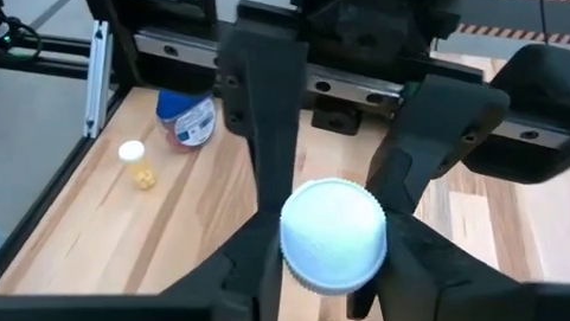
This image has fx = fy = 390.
Q1. I need the actual distance from the point at (369, 153) to the point at (293, 59), not the on-screen one. Reply in plain English.
A1. The straight-line distance between the point at (369, 153) and the point at (293, 59) is 38.8 centimetres.

Q2. Calculate the distance from the point at (378, 102) to the point at (383, 106). Reply in plain English.
A2. Between the point at (378, 102) and the point at (383, 106), the distance is 0.3 centimetres.

Q3. From the camera's point of view, is the point at (383, 106) more than 8 centimetres away? (Y/N)
A3. Y

Q4. Say the depth of the point at (378, 36). Reply in plain English.
A4. From where the picture was taken, the point at (378, 36) is about 13.4 centimetres away.

Q5. The point at (369, 153) — depth? Reply in plain English.
A5. The distance from the camera to the point at (369, 153) comes out to 49.4 centimetres.

